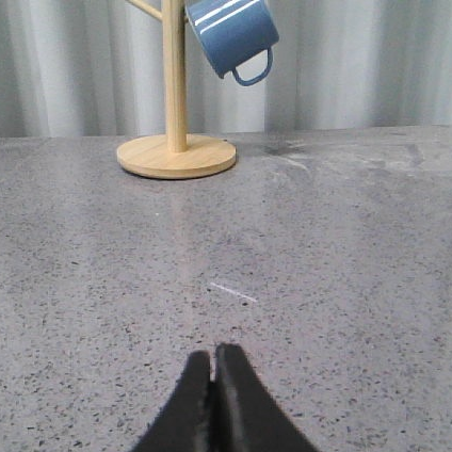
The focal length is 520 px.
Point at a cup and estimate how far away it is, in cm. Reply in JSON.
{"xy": [235, 31], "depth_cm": 48.3}
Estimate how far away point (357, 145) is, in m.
0.610
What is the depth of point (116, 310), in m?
0.297
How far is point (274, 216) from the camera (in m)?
0.415
